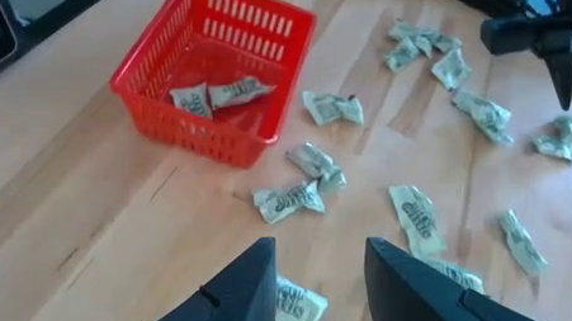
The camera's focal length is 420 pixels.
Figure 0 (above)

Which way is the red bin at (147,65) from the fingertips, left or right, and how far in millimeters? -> 114 mm to the left
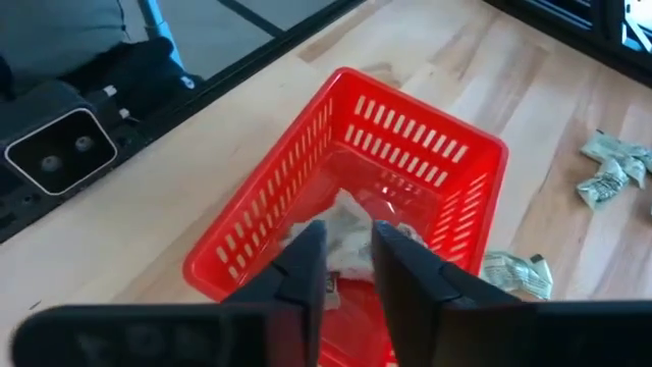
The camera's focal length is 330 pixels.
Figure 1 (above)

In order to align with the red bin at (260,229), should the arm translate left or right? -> Left
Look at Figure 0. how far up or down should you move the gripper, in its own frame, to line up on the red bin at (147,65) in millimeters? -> 35 mm up
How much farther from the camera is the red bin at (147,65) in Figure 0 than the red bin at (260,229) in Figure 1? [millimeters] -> 116 mm
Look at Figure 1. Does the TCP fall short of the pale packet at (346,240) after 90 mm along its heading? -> No
